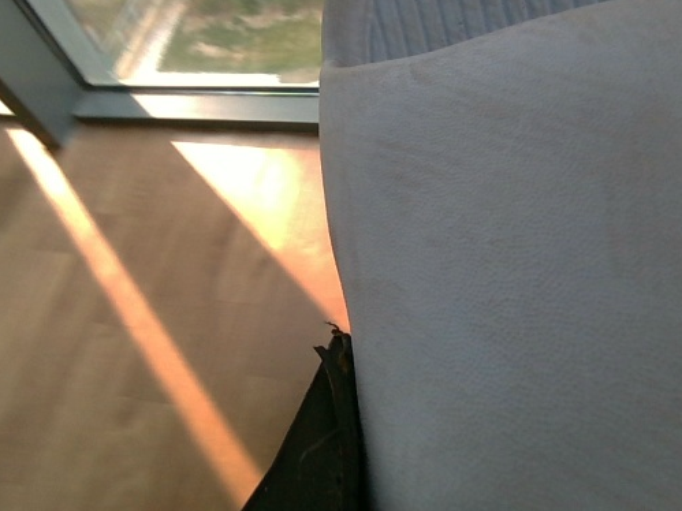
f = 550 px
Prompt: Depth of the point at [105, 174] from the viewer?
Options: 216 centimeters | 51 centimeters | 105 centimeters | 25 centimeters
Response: 105 centimeters

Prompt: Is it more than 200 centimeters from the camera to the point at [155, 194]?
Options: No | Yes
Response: No

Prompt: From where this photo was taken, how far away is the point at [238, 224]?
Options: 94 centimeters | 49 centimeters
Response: 94 centimeters

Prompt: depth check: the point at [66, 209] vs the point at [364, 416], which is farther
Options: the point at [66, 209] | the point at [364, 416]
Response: the point at [66, 209]

